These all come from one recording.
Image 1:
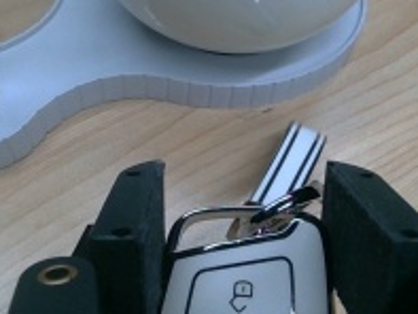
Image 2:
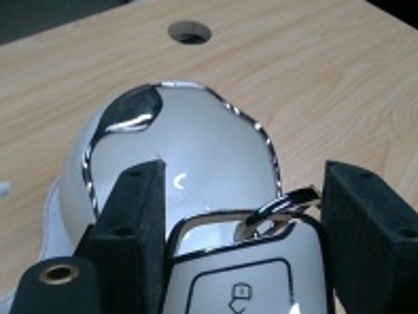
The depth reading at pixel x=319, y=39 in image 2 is 54.8 cm.
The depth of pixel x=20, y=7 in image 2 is 166.3 cm.
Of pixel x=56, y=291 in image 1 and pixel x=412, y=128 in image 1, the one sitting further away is pixel x=412, y=128 in image 1.
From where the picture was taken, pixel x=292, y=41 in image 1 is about 19.3 cm away.
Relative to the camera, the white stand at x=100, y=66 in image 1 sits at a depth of 21.3 cm.
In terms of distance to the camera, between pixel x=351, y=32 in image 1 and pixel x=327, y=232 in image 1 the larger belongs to pixel x=351, y=32 in image 1.
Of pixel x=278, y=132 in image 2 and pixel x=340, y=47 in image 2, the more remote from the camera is pixel x=340, y=47 in image 2.
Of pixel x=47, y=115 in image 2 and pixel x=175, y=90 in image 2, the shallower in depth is pixel x=175, y=90 in image 2.
